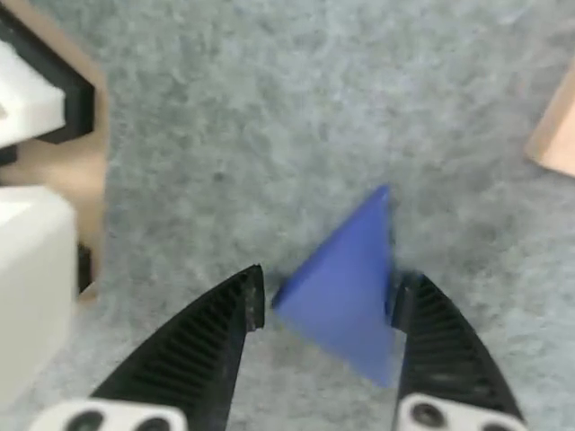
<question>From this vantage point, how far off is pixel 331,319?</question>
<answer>12.5 cm.</answer>
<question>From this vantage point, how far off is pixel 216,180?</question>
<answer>11.3 cm.</answer>
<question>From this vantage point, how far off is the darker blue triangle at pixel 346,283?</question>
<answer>11.9 cm.</answer>
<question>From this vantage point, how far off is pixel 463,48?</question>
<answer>9.2 cm.</answer>
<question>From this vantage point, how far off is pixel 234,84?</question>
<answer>10.1 cm.</answer>
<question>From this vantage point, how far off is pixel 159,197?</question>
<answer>11.7 cm.</answer>
